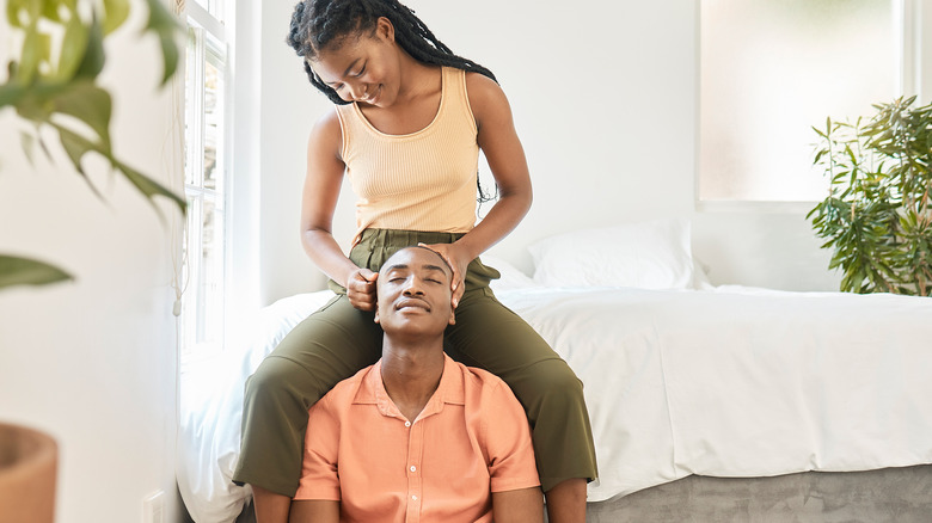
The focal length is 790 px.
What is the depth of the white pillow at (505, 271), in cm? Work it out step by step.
Opposite edges: (483, 256), (529, 289)
True span ≈ 22.6 cm
Span in pixels = √((529 - 483)² + (289 - 256)²) = 57 px
Distance = focal length × true span / span in pixels = 790 × 22.6 / 57 = 313.2 cm
